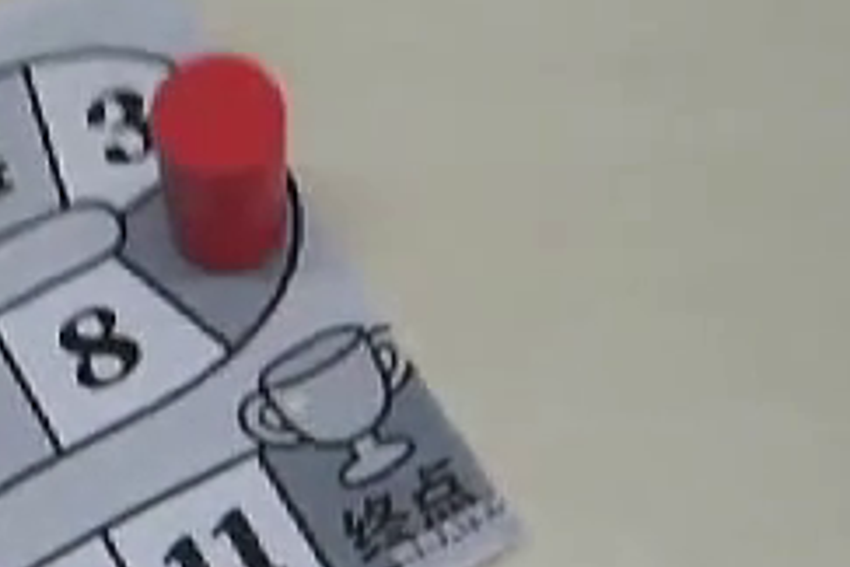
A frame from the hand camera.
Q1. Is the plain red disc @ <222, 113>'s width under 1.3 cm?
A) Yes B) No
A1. B

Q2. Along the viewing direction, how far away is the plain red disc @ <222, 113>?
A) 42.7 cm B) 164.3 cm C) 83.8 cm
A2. A

